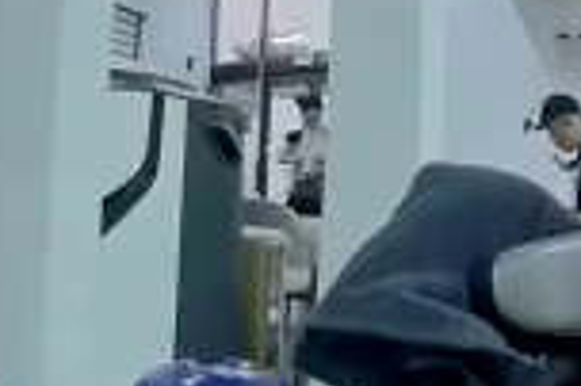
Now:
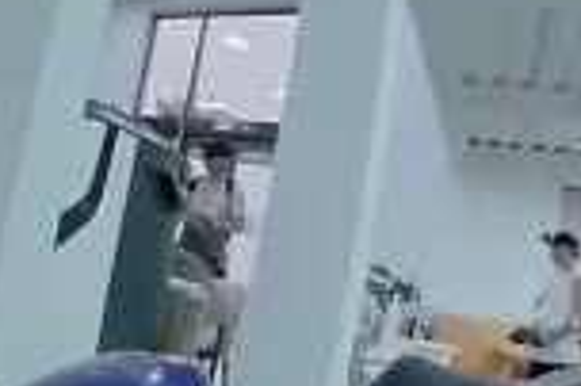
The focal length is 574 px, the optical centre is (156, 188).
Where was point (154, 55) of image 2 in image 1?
[222, 0]
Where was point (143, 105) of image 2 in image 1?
[218, 53]
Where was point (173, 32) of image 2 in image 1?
out of view
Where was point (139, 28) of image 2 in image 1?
out of view
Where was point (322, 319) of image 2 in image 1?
hidden
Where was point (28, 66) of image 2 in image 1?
[46, 64]
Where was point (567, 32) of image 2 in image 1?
out of view
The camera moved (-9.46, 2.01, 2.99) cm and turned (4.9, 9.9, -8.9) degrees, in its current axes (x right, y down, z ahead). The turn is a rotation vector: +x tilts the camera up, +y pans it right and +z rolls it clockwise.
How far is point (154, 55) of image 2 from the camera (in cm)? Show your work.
Same point in image 1: (222, 0)
Lens distortion: too large to triangulate
Estimated depth: about 661.5 cm
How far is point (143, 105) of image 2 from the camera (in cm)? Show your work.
Same point in image 1: (218, 53)
Lens distortion: small
Corrected for the turn = (218, 53) rotated by (-4.9, -9.9, 8.9) degrees = (135, 108)
Parallax in x = 135 - 143 = -8 px, too small to triangulate
Estimated depth: about 653.4 cm
